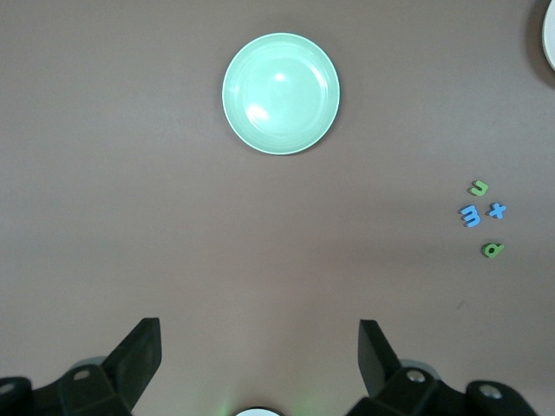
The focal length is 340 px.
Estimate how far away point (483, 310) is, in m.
0.642
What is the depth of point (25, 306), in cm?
69.1
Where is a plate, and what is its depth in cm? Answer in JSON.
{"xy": [280, 93], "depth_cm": 58.9}
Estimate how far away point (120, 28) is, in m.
0.590
